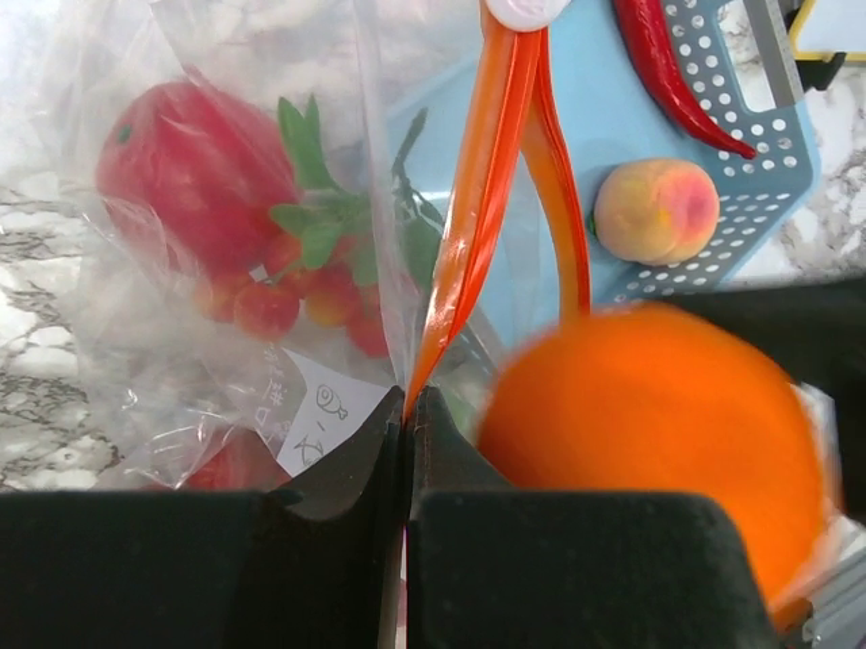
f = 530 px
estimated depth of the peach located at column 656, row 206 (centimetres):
34.5
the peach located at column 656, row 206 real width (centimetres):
8.2
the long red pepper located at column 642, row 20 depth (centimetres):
37.0
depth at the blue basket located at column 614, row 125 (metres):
0.395
